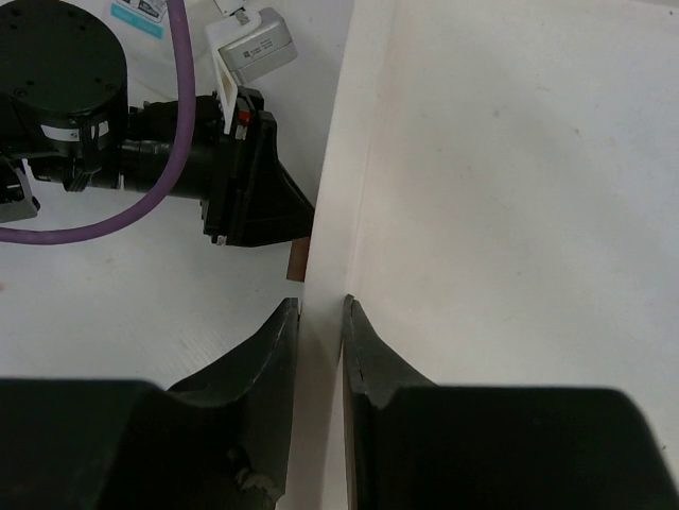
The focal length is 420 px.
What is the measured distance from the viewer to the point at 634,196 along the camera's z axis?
160 mm

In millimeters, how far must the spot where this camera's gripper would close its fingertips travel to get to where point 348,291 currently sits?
13

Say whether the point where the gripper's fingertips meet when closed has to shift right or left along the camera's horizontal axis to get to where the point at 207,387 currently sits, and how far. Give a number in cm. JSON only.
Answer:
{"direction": "left", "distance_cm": 1.7}

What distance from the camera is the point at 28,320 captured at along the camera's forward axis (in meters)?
0.374

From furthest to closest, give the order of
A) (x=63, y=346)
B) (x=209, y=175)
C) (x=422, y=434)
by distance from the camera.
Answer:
1. (x=63, y=346)
2. (x=209, y=175)
3. (x=422, y=434)

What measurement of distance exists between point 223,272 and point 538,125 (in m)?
0.299

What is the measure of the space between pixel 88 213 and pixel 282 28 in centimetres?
26.8

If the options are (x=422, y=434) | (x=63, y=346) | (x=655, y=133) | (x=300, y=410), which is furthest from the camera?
(x=63, y=346)

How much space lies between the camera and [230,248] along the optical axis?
0.387 metres

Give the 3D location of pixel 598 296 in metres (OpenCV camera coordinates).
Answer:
(0.099, 0.014, 0.157)

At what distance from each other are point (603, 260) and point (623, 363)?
0.040m

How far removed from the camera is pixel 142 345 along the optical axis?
1.241ft

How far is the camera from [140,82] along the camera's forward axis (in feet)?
1.278

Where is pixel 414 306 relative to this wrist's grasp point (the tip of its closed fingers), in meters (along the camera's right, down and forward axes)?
(0.033, 0.000, 0.001)

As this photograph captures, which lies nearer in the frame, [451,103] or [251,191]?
[451,103]

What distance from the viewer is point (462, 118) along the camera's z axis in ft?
0.511

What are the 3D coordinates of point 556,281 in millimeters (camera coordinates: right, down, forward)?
(82, 7, 157)

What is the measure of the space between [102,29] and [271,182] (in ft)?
0.432

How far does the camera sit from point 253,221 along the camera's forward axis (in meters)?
0.310

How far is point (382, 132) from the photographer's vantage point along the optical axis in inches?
5.95

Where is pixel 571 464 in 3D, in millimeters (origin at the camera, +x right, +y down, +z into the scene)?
(17, 15, 30)

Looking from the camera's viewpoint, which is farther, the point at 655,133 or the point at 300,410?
the point at 655,133

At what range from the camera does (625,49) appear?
6.34 inches

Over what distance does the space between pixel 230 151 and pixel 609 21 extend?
0.669ft

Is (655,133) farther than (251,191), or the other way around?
(251,191)

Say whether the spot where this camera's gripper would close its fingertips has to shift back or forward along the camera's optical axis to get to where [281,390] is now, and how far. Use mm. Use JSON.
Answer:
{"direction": "back", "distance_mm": 62}

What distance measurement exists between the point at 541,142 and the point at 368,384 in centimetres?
12.9
